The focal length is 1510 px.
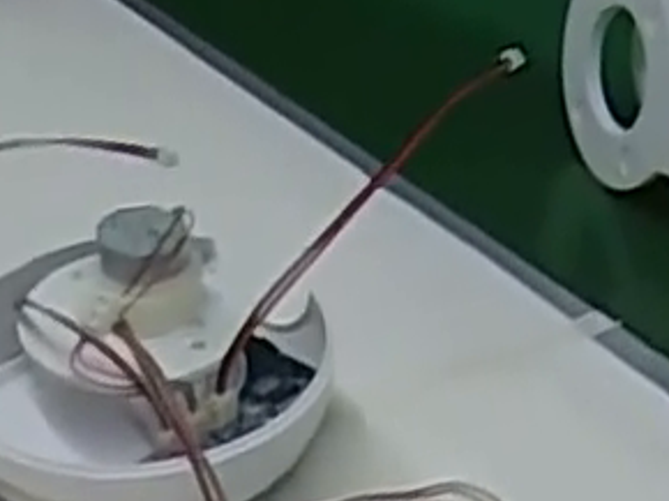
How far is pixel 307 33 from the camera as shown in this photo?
1.36 metres

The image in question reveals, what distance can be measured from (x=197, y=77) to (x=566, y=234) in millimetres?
159

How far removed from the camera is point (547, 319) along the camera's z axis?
48.4 cm

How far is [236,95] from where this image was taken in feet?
1.94

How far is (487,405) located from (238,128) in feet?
0.57

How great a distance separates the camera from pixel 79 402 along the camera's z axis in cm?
41.4

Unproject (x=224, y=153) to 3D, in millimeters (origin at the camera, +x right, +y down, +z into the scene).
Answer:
(-43, -38, 592)

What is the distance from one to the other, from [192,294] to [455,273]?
0.12 m

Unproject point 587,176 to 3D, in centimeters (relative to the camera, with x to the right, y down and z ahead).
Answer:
(9.5, -2.8, 57.7)

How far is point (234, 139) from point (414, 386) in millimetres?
161

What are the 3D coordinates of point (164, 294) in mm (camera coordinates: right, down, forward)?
(-45, 12, 397)

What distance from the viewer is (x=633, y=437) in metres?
0.44

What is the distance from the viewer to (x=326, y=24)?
1.34 meters

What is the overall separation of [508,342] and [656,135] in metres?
0.10

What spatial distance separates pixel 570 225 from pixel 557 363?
13.3 centimetres

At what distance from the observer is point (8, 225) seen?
2.086ft

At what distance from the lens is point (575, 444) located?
1.461ft

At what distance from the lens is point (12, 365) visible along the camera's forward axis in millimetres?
424
